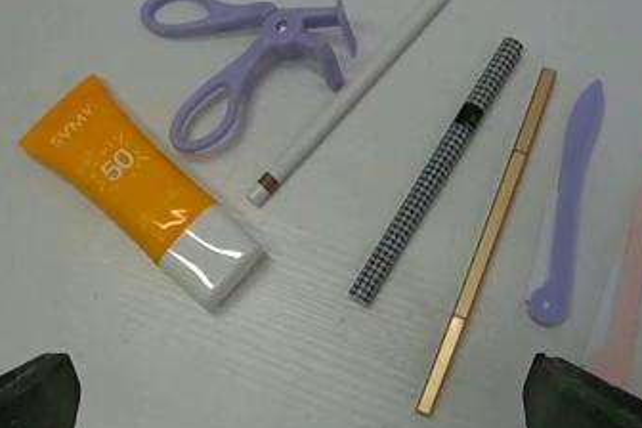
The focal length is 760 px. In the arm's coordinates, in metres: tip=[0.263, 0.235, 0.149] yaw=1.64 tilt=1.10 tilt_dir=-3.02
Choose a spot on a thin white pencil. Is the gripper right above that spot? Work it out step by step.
Thin white pencil: pixel (354, 96)
Going straight down, the gripper lands at: (344, 410)
Offset right in the picture ≈ 0.007 m
Offset up in the picture ≈ 0.131 m
Picture right, in the arm's axes = (cos(yaw), sin(yaw)) = (cos(1.64), sin(1.64)) = (-0.069, 0.998)
Picture up, in the arm's axes = (-sin(yaw), cos(yaw)) = (-0.998, -0.069)
Move = offset right · picture right + offset up · picture up = 0.007 · (-0.069, 0.998) + 0.131 · (-0.998, -0.069) = (-0.131, -0.002) m
Target = tip + move = (0.263, 0.235) + (-0.131, -0.002) = (0.132, 0.233) m
Length of the move = √((-0.131)² + (-0.002)²) = 0.131 m
Lined up (within 0.02 m)? 0.131 ≥ 0.02, so no
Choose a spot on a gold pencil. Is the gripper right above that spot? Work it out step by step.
Gold pencil: pixel (488, 241)
Going straight down, the gripper lands at: (344, 410)
Offset right in the picture ≈ 0.059 m
Offset up in the picture ≈ 0.065 m
Picture right, in the arm's axes = (cos(yaw), sin(yaw)) = (cos(1.64), sin(1.64)) = (-0.069, 0.998)
Picture up, in the arm's axes = (-sin(yaw), cos(yaw)) = (-0.998, -0.069)
Move = offset right · picture right + offset up · picture up = 0.059 · (-0.069, 0.998) + 0.065 · (-0.998, -0.069) = (-0.069, 0.054) m
Target = tip + move = (0.263, 0.235) + (-0.069, 0.054) = (0.194, 0.289) m
Length of the move = √((-0.069)² + 0.054²) = 0.088 m
Lined up (within 0.02 m)? 0.088 ≥ 0.02, so no
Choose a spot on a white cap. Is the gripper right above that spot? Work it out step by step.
White cap: pixel (211, 256)
Going straight down, the gripper lands at: (344, 410)
Offset right in the picture ≈ -0.050 m
Offset up in the picture ≈ 0.060 m
Picture right, in the arm's axes = (cos(yaw), sin(yaw)) = (cos(1.64), sin(1.64)) = (-0.069, 0.998)
Picture up, in the arm's axes = (-sin(yaw), cos(yaw)) = (-0.998, -0.069)
Move = offset right · picture right + offset up · picture up = -0.050 · (-0.069, 0.998) + 0.060 · (-0.998, -0.069) = (-0.056, -0.054) m
Target = tip + move = (0.263, 0.235) + (-0.056, -0.054) = (0.207, 0.181) m
Length of the move = √((-0.056)² + (-0.054)²) = 0.078 m
Lined up (within 0.02 m)? 0.078 ≥ 0.02, so no
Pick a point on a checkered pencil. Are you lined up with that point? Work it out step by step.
Checkered pencil: pixel (440, 172)
Going straight down, the gripper lands at: (344, 410)
Offset right in the picture ≈ 0.042 m
Offset up in the picture ≈ 0.094 m
Picture right, in the arm's axes = (cos(yaw), sin(yaw)) = (cos(1.64), sin(1.64)) = (-0.069, 0.998)
Picture up, in the arm's axes = (-sin(yaw), cos(yaw)) = (-0.998, -0.069)
Move = offset right · picture right + offset up · picture up = 0.042 · (-0.069, 0.998) + 0.094 · (-0.998, -0.069) = (-0.097, 0.035) m
Target = tip + move = (0.263, 0.235) + (-0.097, 0.035) = (0.166, 0.270) m
Length of the move = √((-0.097)² + 0.035²) = 0.103 m
Lined up (within 0.02 m)? 0.103 ≥ 0.02, so no
